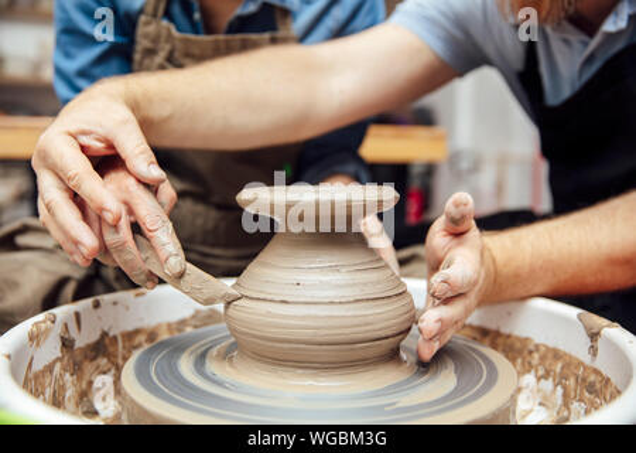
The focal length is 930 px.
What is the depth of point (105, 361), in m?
0.854
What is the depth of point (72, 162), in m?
0.723
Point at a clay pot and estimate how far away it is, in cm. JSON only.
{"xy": [320, 288], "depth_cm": 71.6}
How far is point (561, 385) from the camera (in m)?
0.816
